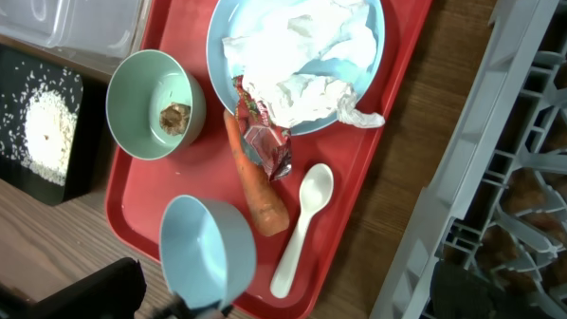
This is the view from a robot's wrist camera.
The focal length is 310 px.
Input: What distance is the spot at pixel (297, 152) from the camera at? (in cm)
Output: 32.9
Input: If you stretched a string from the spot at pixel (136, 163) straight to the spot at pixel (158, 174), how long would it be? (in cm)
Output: 3.9
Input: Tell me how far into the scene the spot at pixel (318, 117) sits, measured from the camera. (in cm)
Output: 27.0
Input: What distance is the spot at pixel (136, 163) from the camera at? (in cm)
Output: 40.4
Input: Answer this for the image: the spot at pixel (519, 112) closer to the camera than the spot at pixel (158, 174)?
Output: Yep.
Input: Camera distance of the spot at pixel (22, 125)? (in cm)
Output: 47.1
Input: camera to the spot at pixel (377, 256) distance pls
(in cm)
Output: 31.1
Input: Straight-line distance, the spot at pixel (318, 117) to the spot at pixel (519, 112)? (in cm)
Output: 17.2
